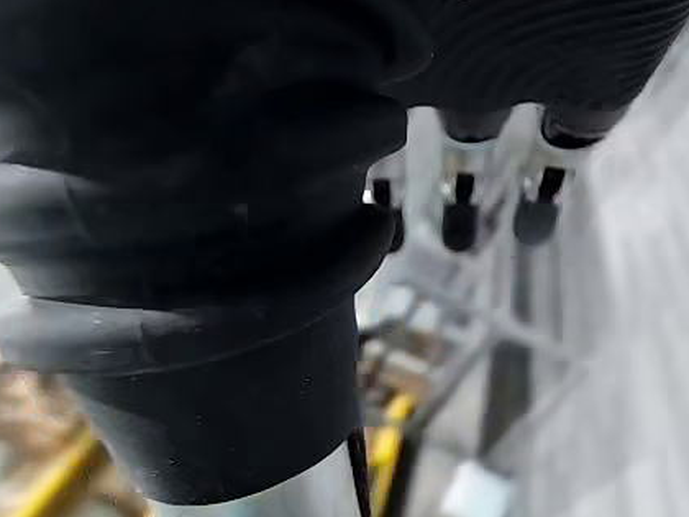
- 3D distance between the surface at (241, 256) and the surface at (496, 63) (centimetres): 4.3
- the surface at (241, 256) range from camera (centimetres): 5.6
- the surface at (186, 450) distance to camera (centimetres): 6.3
- straight-line distance the surface at (676, 375) to the surface at (504, 54) (centimetres): 114.5
- farther of the surface at (143, 447) and the surface at (676, 375): surface at (676, 375)
